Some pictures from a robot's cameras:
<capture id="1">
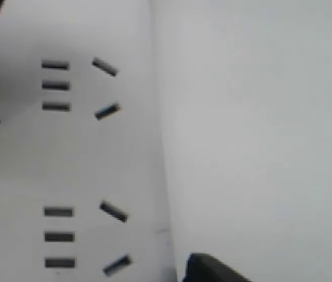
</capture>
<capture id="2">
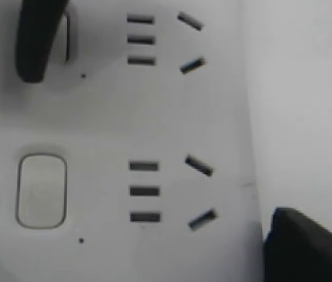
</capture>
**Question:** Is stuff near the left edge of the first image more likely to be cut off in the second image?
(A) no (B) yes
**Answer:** (A) no

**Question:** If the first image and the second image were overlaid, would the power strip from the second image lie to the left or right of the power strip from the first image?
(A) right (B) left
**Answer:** (A) right

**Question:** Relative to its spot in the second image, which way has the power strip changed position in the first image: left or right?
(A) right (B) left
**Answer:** (B) left

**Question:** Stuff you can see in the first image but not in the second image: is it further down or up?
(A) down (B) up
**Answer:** (B) up

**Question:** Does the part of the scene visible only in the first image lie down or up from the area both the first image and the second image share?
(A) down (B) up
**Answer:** (B) up

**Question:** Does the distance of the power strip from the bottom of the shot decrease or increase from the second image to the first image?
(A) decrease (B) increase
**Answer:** (A) decrease

